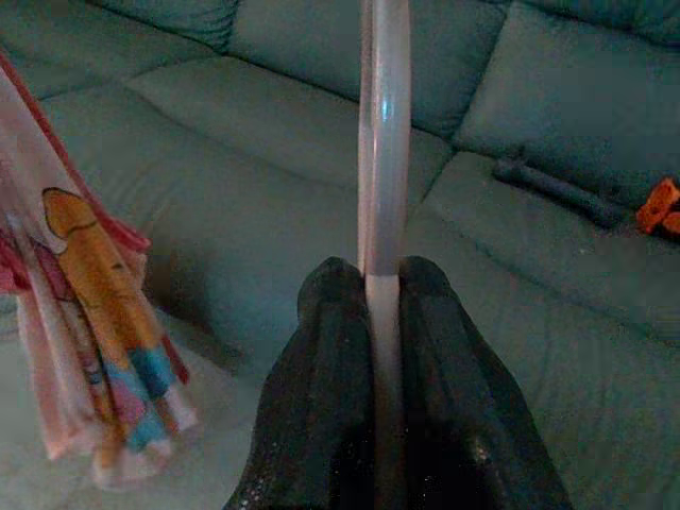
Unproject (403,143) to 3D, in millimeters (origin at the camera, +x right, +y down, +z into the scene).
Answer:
(12, -20, 79)

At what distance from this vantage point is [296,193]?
1.743ft

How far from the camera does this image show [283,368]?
2.66 inches

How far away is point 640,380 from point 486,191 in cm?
31.4

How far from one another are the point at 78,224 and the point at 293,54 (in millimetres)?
642

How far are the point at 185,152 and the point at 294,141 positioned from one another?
0.159m

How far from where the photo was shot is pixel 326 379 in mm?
60

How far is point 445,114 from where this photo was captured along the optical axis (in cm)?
78.7

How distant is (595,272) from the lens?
1.671ft

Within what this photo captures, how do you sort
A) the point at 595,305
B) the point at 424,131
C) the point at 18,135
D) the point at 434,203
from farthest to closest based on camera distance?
the point at 424,131, the point at 434,203, the point at 595,305, the point at 18,135

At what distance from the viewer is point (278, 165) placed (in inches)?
23.59

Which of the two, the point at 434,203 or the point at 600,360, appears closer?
the point at 600,360

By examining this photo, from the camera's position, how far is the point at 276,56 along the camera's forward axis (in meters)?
0.841

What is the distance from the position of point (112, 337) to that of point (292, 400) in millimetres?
368

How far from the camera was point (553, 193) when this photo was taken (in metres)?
0.638

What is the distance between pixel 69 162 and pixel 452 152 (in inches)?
23.96

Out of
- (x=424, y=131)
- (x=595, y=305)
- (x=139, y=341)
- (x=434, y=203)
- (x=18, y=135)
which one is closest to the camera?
(x=18, y=135)

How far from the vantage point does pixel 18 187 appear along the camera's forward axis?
0.885 ft

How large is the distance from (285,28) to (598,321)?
0.741 metres

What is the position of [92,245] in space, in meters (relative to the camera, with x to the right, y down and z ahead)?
(-0.188, -0.003, 0.325)

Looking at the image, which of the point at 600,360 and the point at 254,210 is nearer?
the point at 600,360

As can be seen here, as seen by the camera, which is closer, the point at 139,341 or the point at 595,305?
the point at 139,341

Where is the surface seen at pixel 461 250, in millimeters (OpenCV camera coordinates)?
(140, 0, 487)
